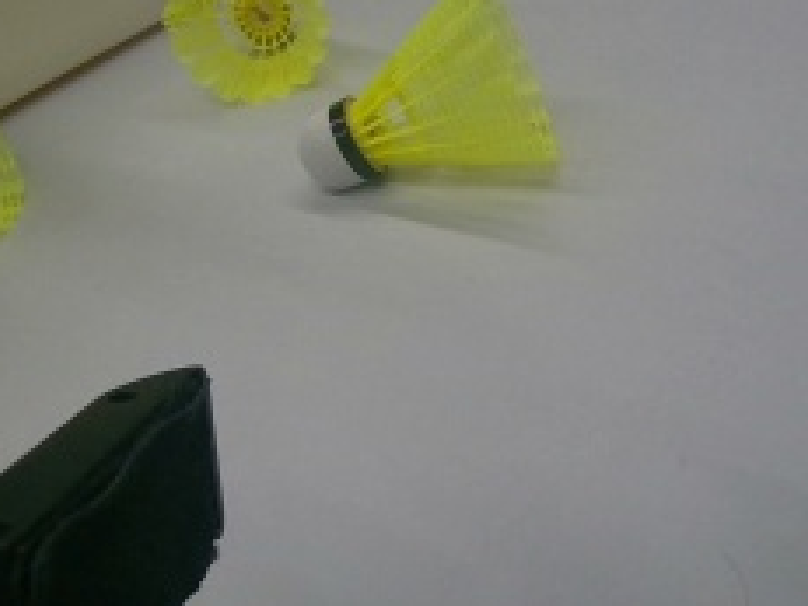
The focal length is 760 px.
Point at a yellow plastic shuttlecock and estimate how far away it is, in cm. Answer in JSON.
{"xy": [246, 22], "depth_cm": 31.1}
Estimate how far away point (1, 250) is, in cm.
26.8
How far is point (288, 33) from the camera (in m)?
0.318
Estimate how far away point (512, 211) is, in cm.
23.5
